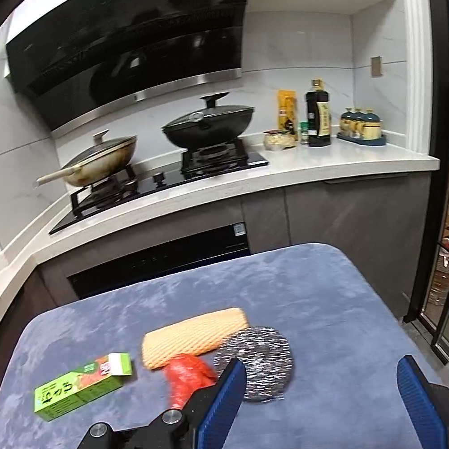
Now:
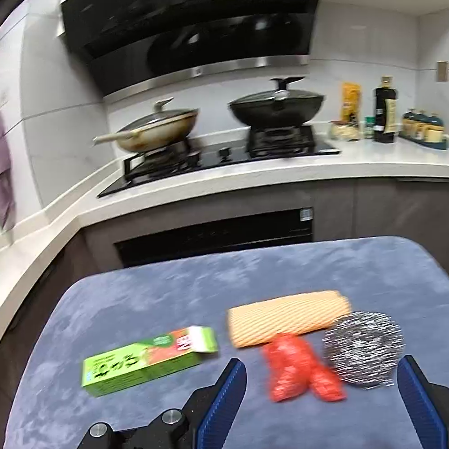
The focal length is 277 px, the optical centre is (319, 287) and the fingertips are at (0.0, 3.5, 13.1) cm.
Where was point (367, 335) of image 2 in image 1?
[250, 352]
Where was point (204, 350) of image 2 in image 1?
[121, 374]
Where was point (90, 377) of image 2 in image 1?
[39, 403]
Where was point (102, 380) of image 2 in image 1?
[48, 406]
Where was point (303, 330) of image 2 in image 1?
[203, 349]
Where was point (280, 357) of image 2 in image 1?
[174, 376]
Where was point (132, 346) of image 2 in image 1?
[69, 374]
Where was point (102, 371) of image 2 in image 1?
[47, 398]
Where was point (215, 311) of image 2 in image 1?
[136, 337]
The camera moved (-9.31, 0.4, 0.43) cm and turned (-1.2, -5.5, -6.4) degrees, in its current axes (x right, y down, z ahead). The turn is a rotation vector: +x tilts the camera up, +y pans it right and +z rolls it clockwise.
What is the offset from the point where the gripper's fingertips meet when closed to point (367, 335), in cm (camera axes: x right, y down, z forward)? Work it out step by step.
In image 1: (250, 352)
Lens distortion: small
With the camera's turn undone = (250, 352) rotated by (1.2, 5.5, 6.4) degrees = (272, 338)
Shift in x = 272 - 367 = -95 px
Pixels from centre = 272 - 319 = -47 px
Depth = (focal length * move right - pixels from centre * move ahead) / shift = (277 * (-9.31) - (-47) * 0.43) / (-95) = (-2578.87 - (-20.21)) / (-95) = -2558.66 / (-95) = 26.9 cm
Right of the camera = (x - centre x) * depth / focal length = (367 - 319) * 26.9 / 277 = 4.7 cm
Down from the camera = (y - centre y) * depth / focal length = (335 - 287) * 26.9 / 277 = 4.7 cm
Offset = (right, down, depth) - fingertips = (4.7, 4.7, 26.9) - (0.0, 3.5, 13.1) = (4.7, 1.2, 13.8) cm
Between the fingers? no
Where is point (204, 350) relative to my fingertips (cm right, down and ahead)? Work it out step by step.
In image 1: (121, 374)
Lens distortion: too large to triangulate
Depth by eye ≈ 26.2 cm
Right of the camera ≈ -11.9 cm
Down from the camera ≈ 6.6 cm
Offset = (right, down, depth) - fingertips = (-11.9, 6.6, 26.2) - (0.0, 3.5, 13.1) = (-11.9, 3.1, 13.1) cm
Between the fingers? no
